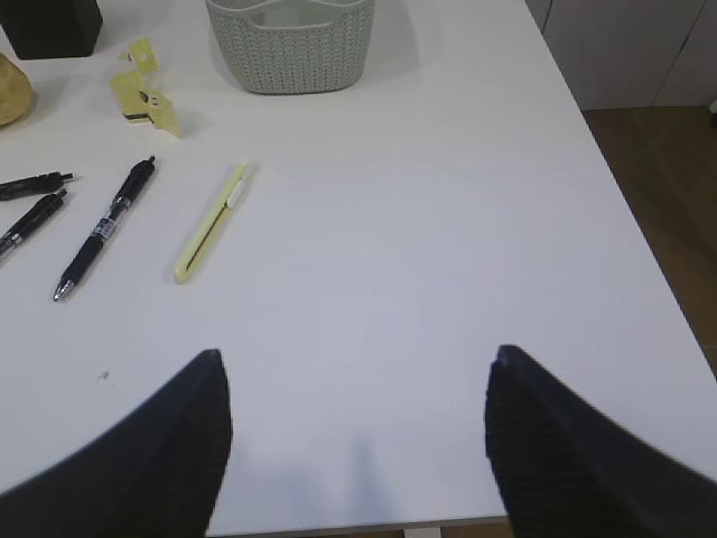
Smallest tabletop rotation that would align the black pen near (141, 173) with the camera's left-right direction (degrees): 78
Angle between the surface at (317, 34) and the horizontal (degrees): 80
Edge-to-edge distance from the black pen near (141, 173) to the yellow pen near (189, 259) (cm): 6.2
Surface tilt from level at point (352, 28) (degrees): 81
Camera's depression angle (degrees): 54
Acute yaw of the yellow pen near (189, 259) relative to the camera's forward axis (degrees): 17
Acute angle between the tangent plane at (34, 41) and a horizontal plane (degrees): 90
